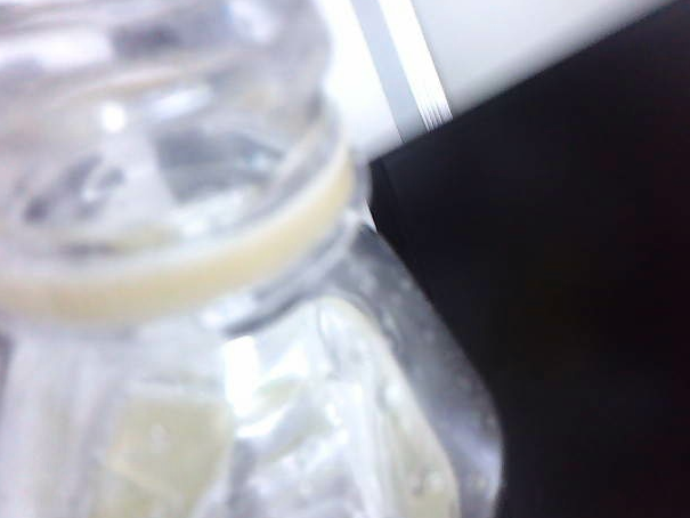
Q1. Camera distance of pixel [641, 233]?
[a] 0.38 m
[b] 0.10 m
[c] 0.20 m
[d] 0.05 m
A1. [c] 0.20 m

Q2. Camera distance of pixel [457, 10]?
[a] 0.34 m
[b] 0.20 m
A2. [a] 0.34 m

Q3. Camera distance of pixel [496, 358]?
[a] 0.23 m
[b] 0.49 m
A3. [a] 0.23 m

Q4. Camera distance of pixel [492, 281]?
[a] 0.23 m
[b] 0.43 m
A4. [a] 0.23 m

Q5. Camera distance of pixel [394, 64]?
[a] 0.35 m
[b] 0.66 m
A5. [a] 0.35 m

